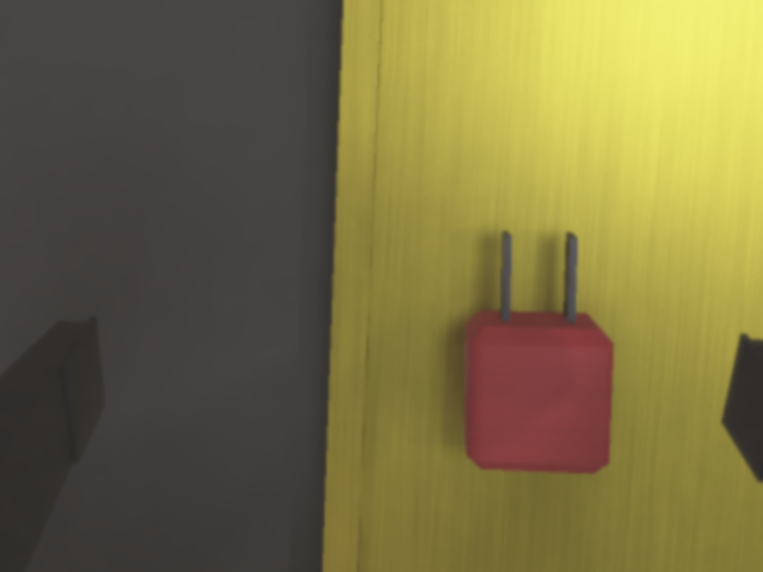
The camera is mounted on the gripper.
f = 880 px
For the arm to point straight at the plug at pixel (537, 382), its up/down shift in the gripper's own frame is 0.020m down.
The gap between the jaw tips and the tray at pixel (697, 174) is about 0.083m.
Seen from the gripper's frame, the fingertips reach the spot at (254, 501) by moving 0.032m to the left, 0.064m down and 0.043m forward.
I need to move sideways to line up with the plug at pixel (537, 382), and the move is 0.026m to the right.
